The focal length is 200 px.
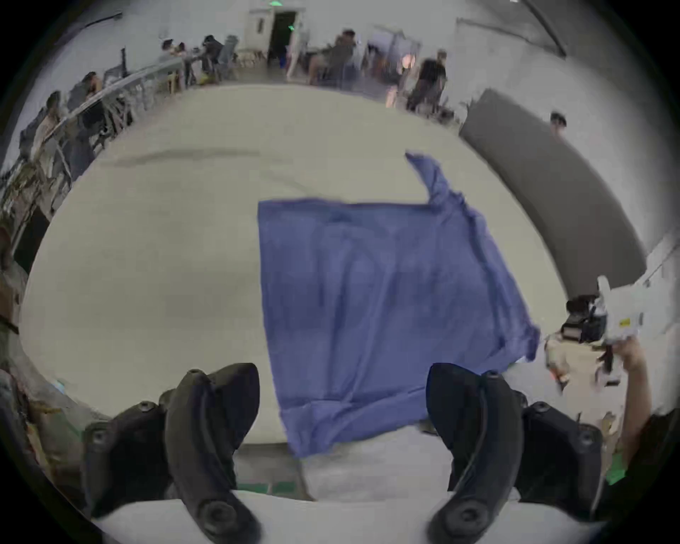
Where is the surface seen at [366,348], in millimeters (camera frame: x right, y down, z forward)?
(33, 98, 246)

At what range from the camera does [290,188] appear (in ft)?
1.146

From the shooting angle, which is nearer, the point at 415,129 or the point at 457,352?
the point at 457,352

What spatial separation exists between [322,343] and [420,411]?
17.2cm

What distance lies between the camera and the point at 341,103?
74.6 cm

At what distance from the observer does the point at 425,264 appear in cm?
33.8

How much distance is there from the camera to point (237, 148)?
0.378 metres

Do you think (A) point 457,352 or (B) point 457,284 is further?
(B) point 457,284

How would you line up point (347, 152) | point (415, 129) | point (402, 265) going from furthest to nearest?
point (415, 129)
point (347, 152)
point (402, 265)

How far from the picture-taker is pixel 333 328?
0.809 feet

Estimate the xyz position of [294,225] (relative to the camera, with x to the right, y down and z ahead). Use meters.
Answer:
(-0.073, -0.074, 0.309)

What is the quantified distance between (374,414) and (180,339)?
25.8 cm

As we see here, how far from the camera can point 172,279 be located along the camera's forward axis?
21.6 cm

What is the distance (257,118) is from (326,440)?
78.7 cm

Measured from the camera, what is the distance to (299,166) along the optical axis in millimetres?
388

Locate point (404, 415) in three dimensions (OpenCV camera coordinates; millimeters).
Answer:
(87, 192, 218)

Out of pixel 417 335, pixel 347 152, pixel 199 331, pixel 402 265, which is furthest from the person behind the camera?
pixel 347 152

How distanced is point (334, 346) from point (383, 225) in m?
0.232

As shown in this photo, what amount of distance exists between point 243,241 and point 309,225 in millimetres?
107

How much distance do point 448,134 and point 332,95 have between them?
0.795m

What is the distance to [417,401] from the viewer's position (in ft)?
0.756

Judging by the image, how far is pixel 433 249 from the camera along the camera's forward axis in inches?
14.32

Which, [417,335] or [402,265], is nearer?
[417,335]
